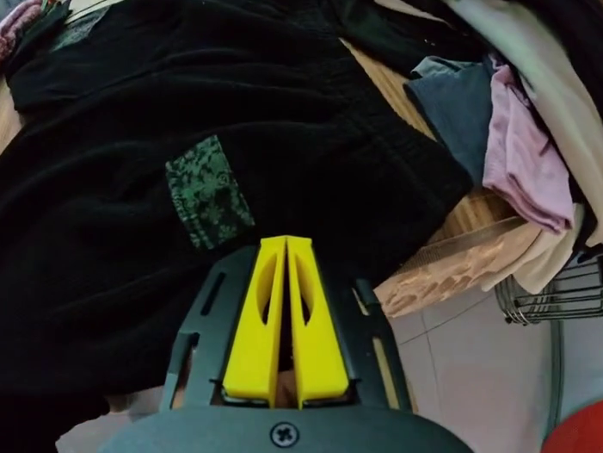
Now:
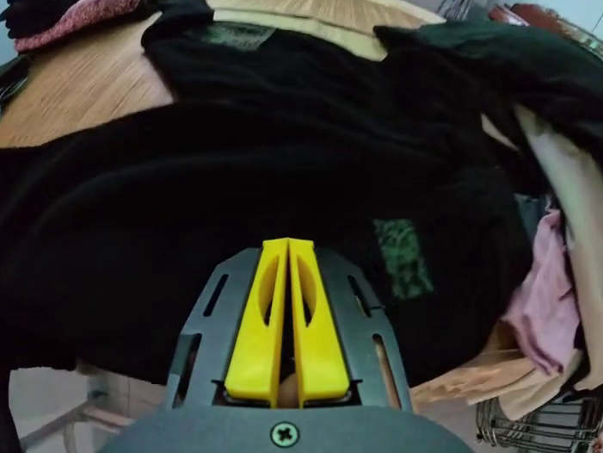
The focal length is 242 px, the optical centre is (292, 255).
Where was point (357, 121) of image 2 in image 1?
[251, 39]
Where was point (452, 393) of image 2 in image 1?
[463, 283]
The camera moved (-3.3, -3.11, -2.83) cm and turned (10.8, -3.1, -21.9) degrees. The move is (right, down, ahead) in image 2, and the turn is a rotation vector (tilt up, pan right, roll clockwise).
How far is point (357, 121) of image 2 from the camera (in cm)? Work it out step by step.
Same point in image 1: (251, 39)
Lens distortion: too large to triangulate
Depth by eye ≈ 29.6 cm
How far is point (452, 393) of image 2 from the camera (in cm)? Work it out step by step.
Same point in image 1: (463, 283)
Lens distortion: too large to triangulate
Depth by eye ≈ 27.9 cm
